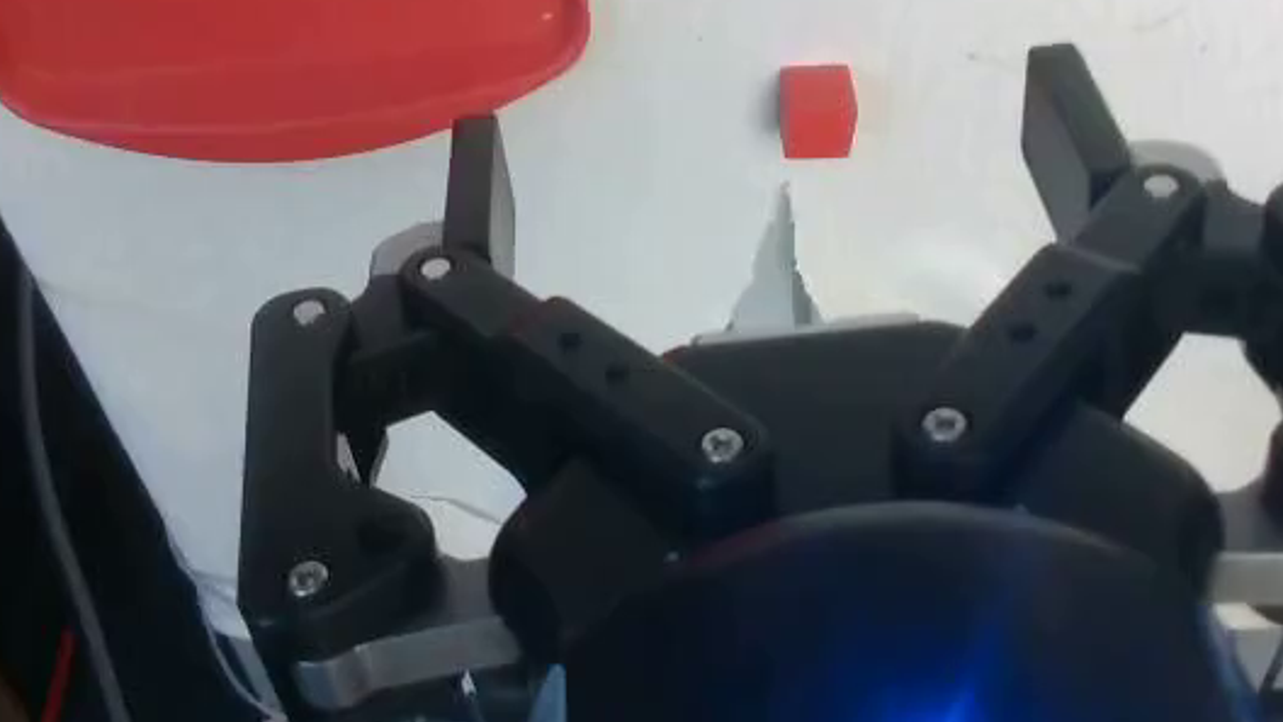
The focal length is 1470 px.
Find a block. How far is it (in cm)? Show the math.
Location: (820, 110)
Edges: (818, 66), (818, 156)
Apparent size = 156 - 66 = 90 px
True size ≈ 3.9 cm
Depth = focal length · true size / apparent size = 1470 · 3.9 / 90 = 63.7 cm
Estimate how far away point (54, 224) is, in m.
0.714
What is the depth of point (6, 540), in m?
1.300
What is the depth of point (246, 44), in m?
0.632
